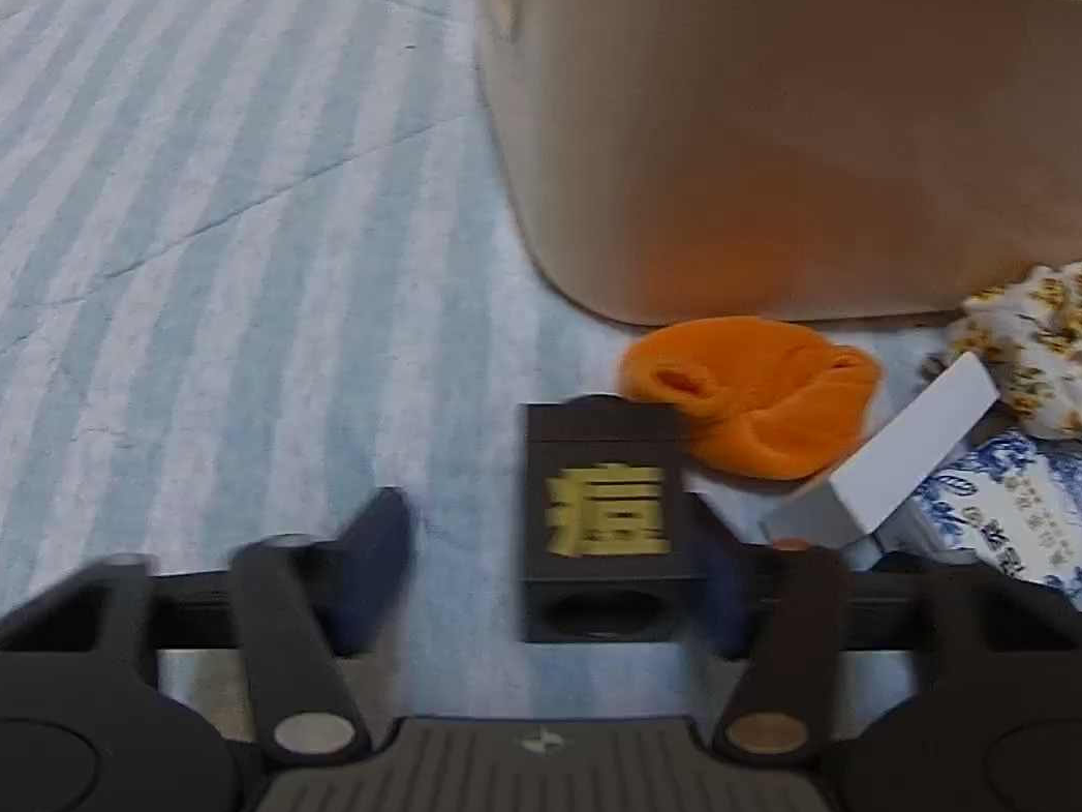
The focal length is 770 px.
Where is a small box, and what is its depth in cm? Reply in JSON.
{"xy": [607, 570], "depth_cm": 12.5}
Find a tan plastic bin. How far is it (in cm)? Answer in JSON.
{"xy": [797, 56], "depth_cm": 13.0}
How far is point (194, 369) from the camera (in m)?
0.17
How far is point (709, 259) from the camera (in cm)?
17.7
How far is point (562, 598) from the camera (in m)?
0.14
